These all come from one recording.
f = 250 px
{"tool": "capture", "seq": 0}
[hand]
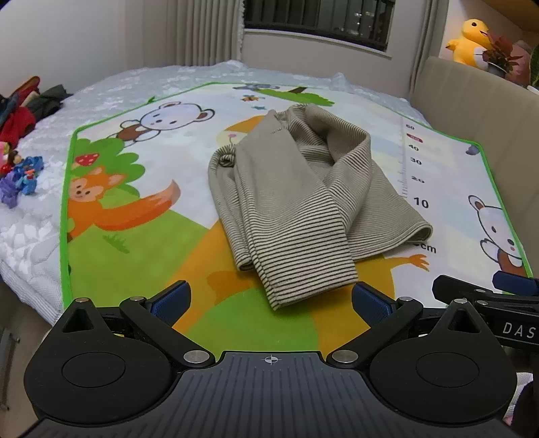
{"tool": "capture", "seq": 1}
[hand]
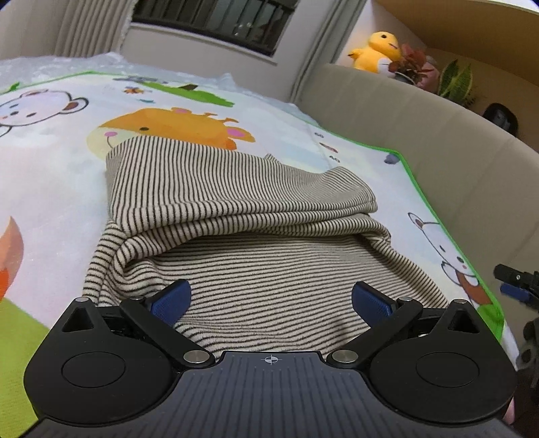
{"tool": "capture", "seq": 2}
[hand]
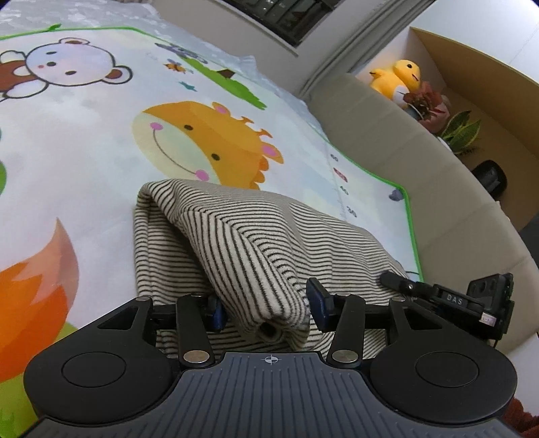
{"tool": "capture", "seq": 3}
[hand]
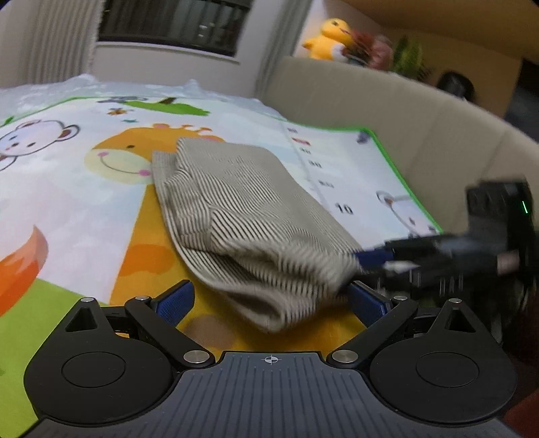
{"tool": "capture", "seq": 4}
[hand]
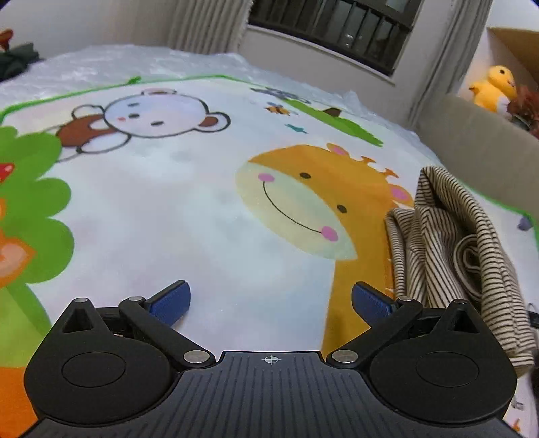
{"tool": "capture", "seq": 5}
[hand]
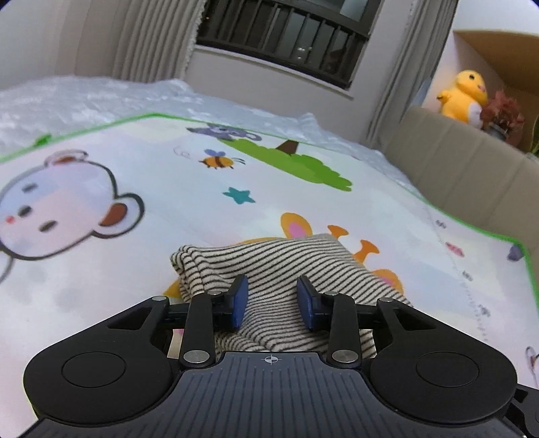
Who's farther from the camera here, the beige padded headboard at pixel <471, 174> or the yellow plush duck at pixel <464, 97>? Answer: The yellow plush duck.
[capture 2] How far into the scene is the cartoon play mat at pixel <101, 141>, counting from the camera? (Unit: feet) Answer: 0.7 ft.
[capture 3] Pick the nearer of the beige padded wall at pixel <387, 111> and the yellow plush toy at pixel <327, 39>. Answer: The beige padded wall.
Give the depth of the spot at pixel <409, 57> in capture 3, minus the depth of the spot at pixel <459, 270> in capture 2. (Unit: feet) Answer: 1.1 ft.
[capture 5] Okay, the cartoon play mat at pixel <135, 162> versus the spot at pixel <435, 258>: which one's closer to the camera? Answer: The cartoon play mat at pixel <135, 162>.
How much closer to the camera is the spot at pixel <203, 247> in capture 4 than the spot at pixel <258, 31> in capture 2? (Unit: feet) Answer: 4.8 ft.
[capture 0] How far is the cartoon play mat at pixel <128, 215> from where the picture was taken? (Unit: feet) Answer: 1.0 ft.
